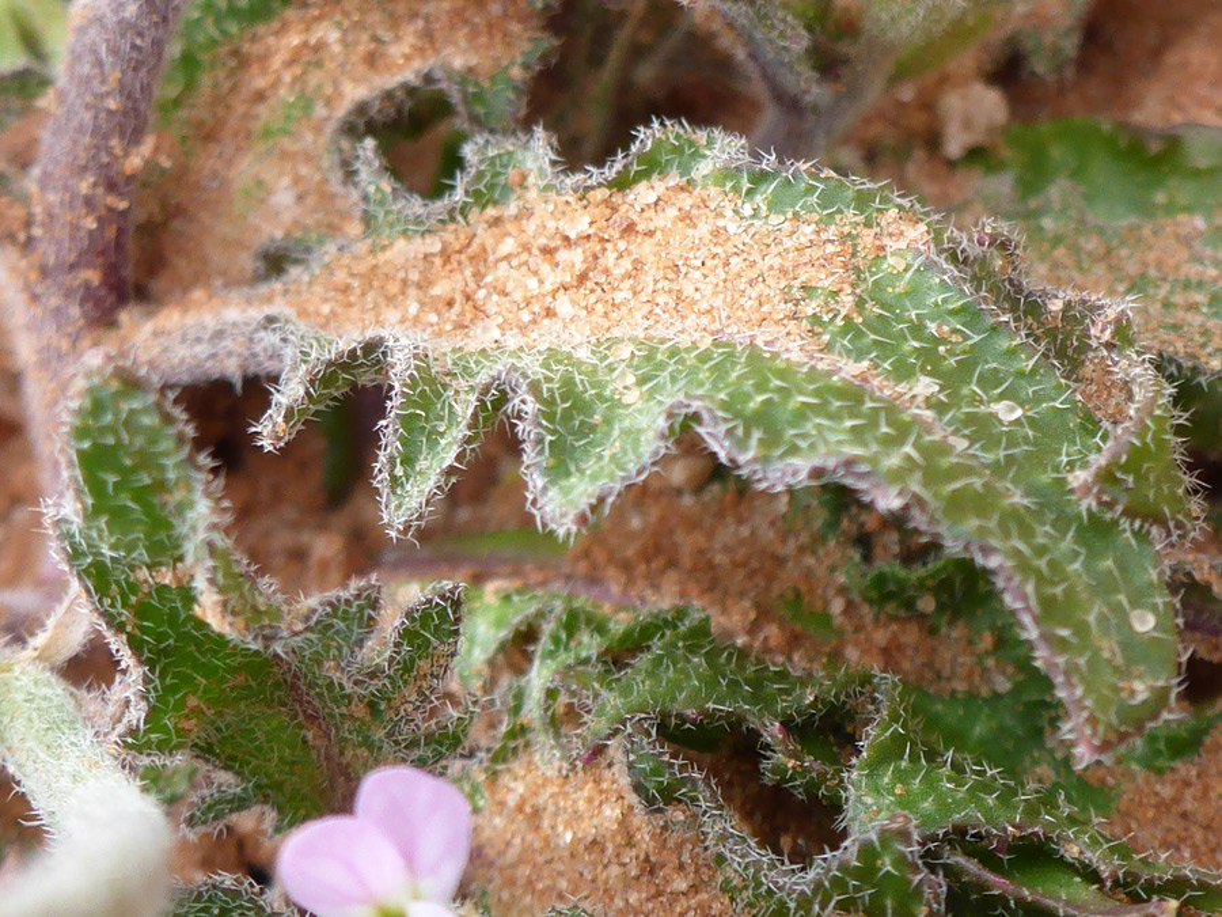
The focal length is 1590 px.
What distance is the flower petal @ 420,825 from the camera at?
Around 0.051 m
Depth to the green leaf @ 242,656, please.
Around 0.062 m
